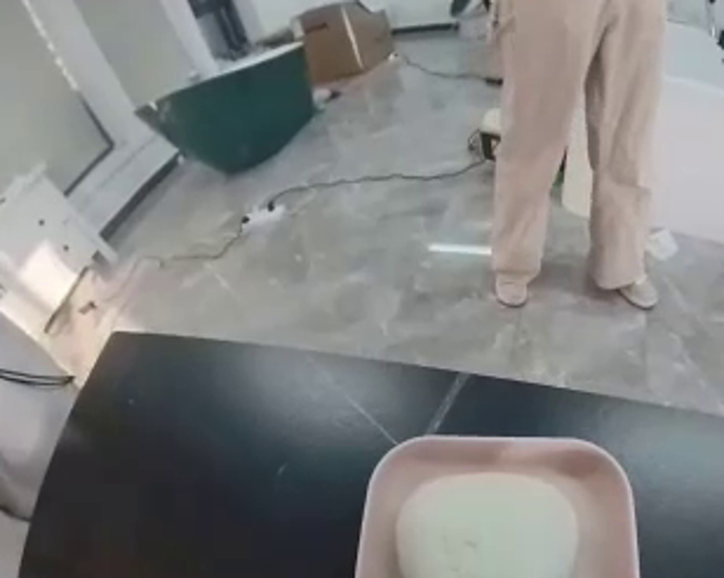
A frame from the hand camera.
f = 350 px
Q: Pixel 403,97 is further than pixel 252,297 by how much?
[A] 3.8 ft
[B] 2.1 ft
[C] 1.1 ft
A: A
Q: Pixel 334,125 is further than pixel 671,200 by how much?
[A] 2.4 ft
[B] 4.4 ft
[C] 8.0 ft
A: B
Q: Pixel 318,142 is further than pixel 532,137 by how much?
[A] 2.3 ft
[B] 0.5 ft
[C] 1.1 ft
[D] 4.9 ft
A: D
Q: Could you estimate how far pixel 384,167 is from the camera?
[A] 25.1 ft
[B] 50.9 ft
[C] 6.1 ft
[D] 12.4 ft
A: C
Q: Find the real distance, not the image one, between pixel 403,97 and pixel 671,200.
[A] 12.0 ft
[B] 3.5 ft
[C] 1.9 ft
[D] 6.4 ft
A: D
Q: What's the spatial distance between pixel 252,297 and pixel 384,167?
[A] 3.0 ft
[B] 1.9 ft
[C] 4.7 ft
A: A
